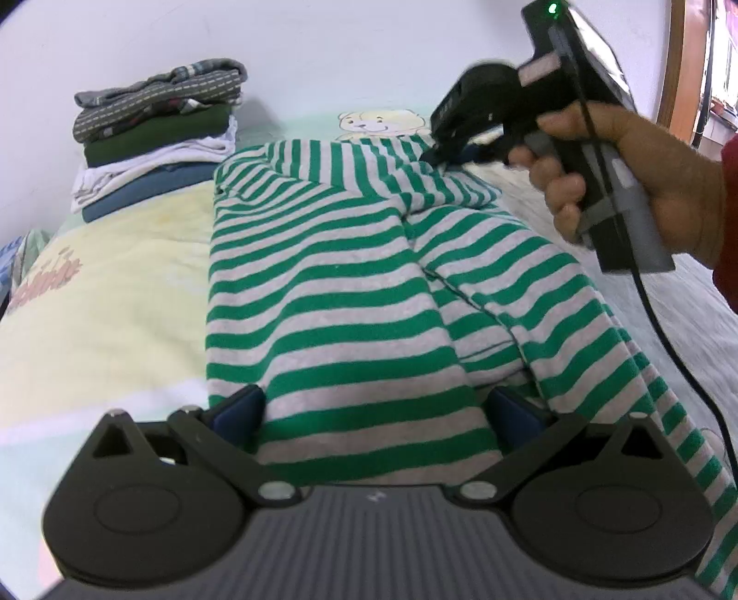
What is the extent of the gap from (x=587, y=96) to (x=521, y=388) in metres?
0.17

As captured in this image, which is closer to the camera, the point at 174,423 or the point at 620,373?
the point at 174,423

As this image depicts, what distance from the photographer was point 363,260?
190mm

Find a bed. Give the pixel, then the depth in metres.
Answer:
(106, 286), 0.225 metres

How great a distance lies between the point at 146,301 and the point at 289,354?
14.6 cm

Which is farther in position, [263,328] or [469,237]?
[469,237]

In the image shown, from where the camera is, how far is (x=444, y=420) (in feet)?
0.43

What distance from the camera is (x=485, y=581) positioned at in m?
0.04

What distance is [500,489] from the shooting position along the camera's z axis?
59mm

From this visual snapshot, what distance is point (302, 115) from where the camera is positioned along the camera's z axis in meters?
0.56

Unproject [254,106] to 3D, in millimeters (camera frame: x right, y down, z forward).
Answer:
(-230, -370, 514)

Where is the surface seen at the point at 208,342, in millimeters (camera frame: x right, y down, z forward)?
(-94, 17, 170)

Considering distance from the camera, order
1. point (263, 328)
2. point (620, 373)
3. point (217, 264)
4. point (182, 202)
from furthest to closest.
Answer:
point (182, 202), point (217, 264), point (263, 328), point (620, 373)

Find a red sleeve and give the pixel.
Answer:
(729, 222)

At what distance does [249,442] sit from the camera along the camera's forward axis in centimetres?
12.6

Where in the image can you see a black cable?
[664, 342]

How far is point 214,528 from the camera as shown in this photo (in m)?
0.05

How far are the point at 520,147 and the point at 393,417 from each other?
7.59 inches

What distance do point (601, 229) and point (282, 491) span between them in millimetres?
194

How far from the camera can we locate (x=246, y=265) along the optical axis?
20.9 centimetres
